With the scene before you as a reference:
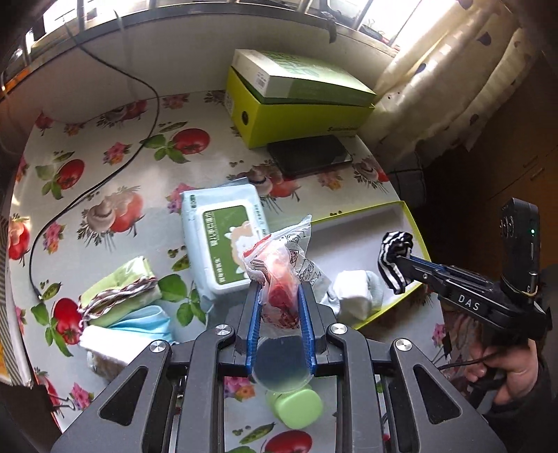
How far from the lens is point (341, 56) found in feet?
1.17

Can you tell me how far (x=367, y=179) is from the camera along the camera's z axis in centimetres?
40.2

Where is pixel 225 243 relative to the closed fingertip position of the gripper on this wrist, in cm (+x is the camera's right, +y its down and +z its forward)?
(-5.1, -2.5, 7.8)

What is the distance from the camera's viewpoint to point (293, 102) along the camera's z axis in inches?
11.11

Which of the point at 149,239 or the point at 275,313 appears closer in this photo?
the point at 275,313

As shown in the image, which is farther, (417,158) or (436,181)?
(436,181)

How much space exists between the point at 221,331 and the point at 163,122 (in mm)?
405

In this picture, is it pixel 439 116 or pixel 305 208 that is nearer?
pixel 305 208

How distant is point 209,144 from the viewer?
1.091ft

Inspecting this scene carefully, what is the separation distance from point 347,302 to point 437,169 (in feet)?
3.03

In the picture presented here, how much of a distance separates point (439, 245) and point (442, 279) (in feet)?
3.29

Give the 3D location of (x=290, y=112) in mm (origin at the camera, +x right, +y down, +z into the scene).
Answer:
(20, -193, 300)

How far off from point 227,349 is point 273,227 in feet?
0.78

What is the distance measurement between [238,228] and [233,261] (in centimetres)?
3.6

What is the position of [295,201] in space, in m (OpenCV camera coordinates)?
(0.027, -0.050, 0.331)

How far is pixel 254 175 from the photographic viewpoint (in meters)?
0.33

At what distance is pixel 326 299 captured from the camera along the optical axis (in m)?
0.23

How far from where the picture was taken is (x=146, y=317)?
188mm

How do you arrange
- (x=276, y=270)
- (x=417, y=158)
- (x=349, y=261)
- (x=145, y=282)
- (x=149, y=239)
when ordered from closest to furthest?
1. (x=276, y=270)
2. (x=145, y=282)
3. (x=149, y=239)
4. (x=349, y=261)
5. (x=417, y=158)

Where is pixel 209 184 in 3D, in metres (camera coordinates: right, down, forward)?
(-0.101, -0.074, 0.303)

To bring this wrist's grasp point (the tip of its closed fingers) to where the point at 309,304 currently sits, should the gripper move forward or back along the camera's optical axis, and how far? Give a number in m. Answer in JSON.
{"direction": "back", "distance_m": 0.035}

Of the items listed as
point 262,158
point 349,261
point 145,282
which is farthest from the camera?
point 262,158

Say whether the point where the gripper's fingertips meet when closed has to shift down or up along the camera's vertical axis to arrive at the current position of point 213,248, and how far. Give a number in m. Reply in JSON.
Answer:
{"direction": "up", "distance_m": 0.021}

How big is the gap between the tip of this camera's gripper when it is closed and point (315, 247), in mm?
185

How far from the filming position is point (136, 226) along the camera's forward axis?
0.25m

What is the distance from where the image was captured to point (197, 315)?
0.23 meters

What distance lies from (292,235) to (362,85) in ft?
1.27
